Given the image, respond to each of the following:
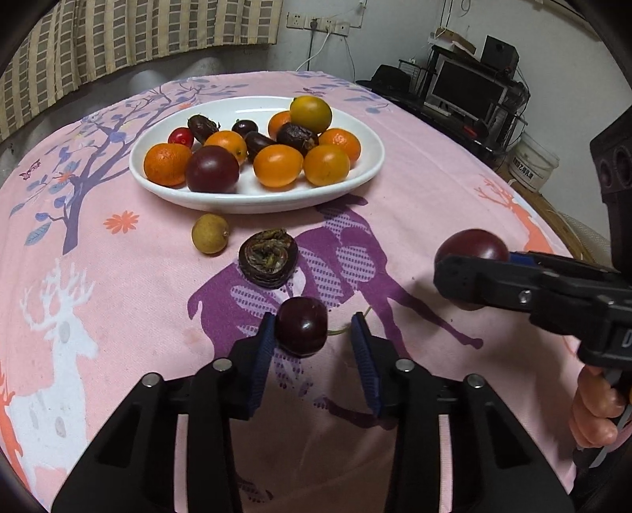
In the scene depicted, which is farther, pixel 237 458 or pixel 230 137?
pixel 230 137

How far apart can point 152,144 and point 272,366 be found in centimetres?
24.5

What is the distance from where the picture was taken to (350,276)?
0.16m

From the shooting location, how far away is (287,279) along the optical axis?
0.14 m

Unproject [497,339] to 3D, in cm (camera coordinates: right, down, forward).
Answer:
(13.5, 5.8, 13.3)

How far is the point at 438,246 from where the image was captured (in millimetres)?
183

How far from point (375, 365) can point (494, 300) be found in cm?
5.1

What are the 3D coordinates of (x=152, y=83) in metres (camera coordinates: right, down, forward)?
(-0.638, -0.702, 0.614)

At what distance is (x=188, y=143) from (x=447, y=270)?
24.5cm

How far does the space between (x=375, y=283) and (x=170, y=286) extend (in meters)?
0.13

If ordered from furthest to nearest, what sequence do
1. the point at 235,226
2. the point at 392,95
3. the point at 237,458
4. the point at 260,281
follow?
the point at 392,95, the point at 235,226, the point at 260,281, the point at 237,458

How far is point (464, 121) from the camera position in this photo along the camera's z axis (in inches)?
39.98

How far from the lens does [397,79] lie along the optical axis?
89.9cm

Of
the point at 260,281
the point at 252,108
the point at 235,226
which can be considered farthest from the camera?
the point at 252,108

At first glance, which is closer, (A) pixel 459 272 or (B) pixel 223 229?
(A) pixel 459 272

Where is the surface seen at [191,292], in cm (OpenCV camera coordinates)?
(-7.2, 1.9, 13.1)

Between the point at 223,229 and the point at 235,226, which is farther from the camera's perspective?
the point at 235,226

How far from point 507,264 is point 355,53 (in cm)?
139.4

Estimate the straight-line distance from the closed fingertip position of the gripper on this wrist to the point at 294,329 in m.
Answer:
0.02

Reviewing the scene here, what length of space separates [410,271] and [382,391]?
4.40 inches

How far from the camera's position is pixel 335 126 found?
27.3 centimetres

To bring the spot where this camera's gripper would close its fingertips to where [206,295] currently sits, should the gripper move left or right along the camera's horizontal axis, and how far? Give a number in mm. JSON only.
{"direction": "left", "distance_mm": 62}

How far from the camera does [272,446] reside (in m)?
0.09

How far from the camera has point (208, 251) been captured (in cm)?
14.2

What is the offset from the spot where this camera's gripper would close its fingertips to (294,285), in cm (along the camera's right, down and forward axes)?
(-1.1, -1.9, 1.5)

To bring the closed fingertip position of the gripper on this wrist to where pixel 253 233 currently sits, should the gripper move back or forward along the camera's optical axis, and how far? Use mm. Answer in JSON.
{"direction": "forward", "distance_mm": 34}

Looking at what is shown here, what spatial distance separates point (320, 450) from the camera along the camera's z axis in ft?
0.29
